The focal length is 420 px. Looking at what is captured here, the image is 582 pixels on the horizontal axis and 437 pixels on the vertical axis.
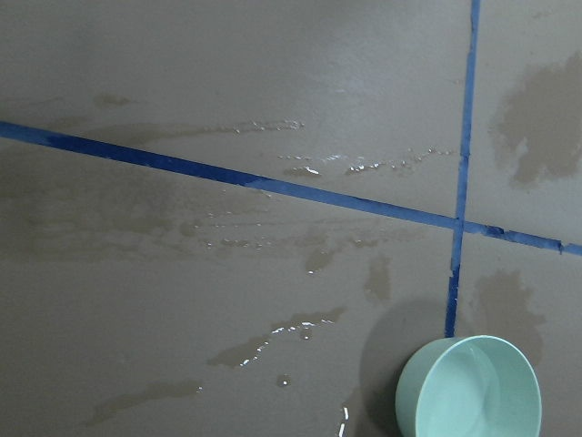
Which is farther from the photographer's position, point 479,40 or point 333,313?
point 479,40

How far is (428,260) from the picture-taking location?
35.8 cm

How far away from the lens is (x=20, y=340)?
0.838 ft

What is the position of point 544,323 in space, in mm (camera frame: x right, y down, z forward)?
(238, 97, 397)

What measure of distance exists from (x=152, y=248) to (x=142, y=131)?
7.9cm

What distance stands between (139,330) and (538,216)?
367 millimetres

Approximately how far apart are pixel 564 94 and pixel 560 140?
5.0 cm

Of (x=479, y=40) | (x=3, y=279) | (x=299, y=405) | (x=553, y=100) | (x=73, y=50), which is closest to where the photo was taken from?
(x=3, y=279)

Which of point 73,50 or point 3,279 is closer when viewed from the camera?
point 3,279

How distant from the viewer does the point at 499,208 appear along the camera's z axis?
38.8 cm

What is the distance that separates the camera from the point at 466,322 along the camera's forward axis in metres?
0.37

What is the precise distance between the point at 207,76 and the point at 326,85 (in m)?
0.09

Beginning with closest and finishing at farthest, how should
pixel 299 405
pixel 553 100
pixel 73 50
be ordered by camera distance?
pixel 73 50 → pixel 299 405 → pixel 553 100

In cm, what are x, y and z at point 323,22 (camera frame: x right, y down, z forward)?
(2.5, -15.9, 33.9)

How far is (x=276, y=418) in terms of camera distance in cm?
30.6

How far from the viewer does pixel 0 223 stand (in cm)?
25.6

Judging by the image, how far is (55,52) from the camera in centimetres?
27.2

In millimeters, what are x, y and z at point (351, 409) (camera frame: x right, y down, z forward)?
(46, 145, 326)

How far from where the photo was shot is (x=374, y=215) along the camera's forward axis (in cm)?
34.4

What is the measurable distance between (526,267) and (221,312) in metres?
0.29

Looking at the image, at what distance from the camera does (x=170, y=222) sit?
29.0cm

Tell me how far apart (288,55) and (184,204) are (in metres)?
0.14

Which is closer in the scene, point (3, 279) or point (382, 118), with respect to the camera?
point (3, 279)
